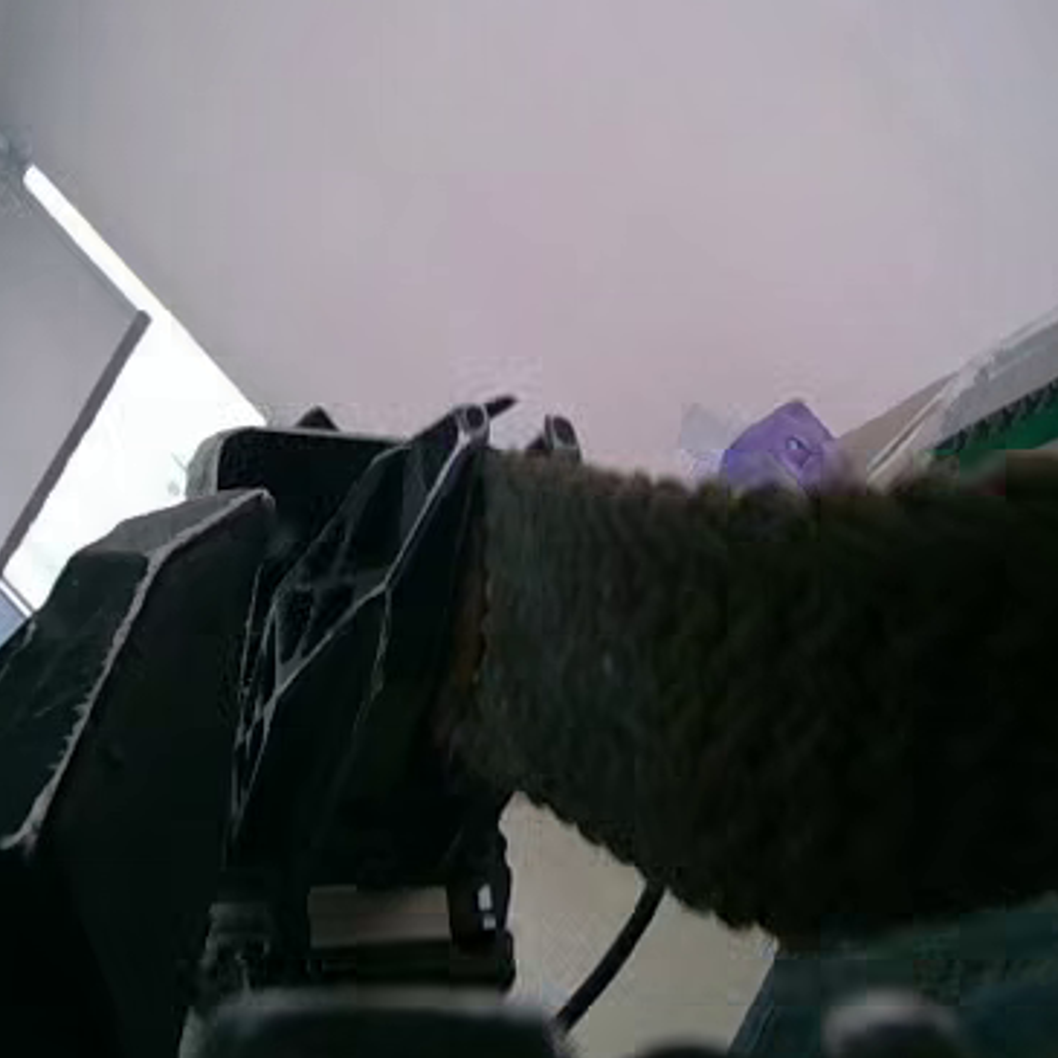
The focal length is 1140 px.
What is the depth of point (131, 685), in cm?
6.9
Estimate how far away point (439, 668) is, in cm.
12.0
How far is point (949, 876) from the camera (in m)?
0.072
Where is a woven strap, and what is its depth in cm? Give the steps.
Pixel: (842, 708)
Endpoints: (960, 481), (974, 904)
Size in the image = √((974 - 960)² + (904 - 481)²) = 423 px
Actual size ≈ 2.7 cm
Depth = focal length × actual size / size in the image = 1140 × 2.7 / 423 = 7.3 cm
